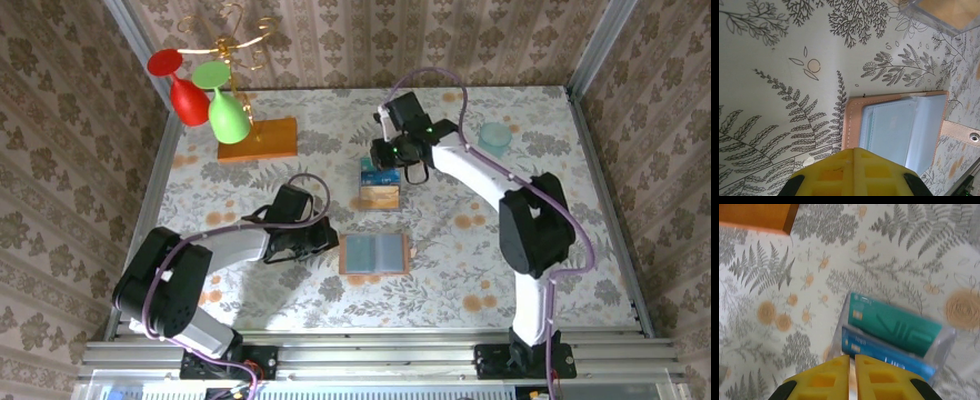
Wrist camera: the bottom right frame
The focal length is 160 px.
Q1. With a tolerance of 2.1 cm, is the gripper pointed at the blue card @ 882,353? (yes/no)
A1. No

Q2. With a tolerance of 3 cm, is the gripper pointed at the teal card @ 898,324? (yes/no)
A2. No

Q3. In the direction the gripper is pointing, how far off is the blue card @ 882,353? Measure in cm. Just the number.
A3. 5.1

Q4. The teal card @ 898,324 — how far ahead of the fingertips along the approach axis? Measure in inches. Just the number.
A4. 2.2

